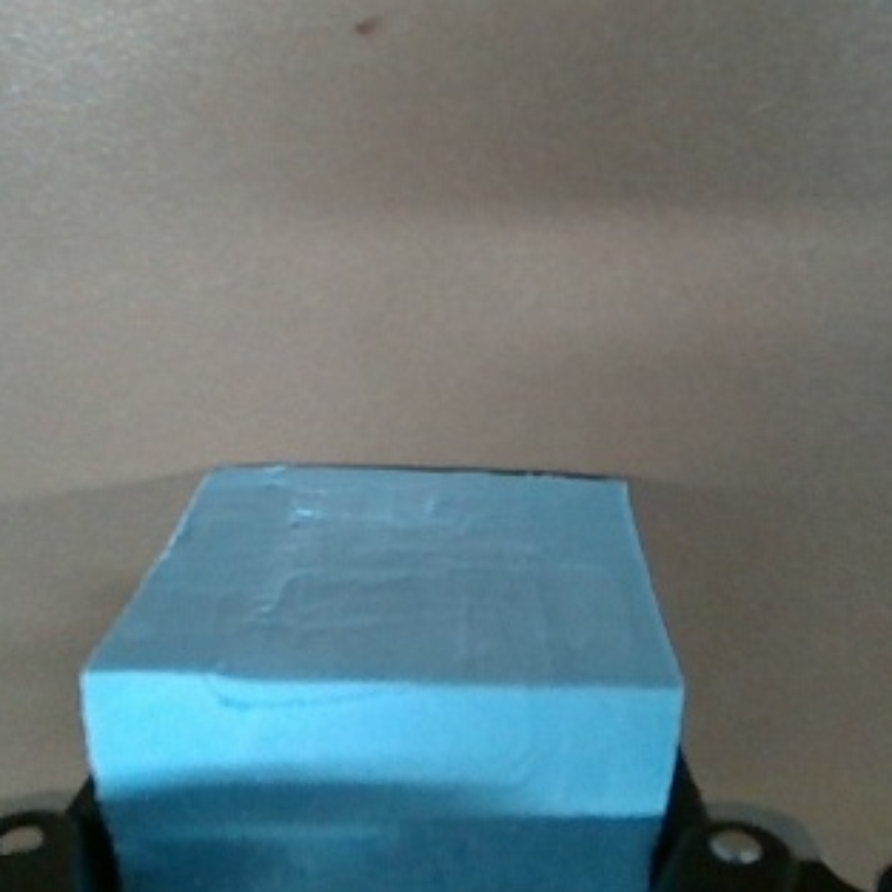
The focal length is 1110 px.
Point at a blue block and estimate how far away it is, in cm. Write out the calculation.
Location: (383, 702)
Edges: (89, 752), (673, 752)
Size in pixels = 673 − 89 = 584 px
Actual size ≈ 6.1 cm
Depth = focal length × actual size / size in pixels = 1110 × 6.1 / 584 = 11.6 cm
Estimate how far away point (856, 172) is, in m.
0.154
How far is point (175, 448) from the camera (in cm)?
16.1
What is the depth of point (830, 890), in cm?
11.5
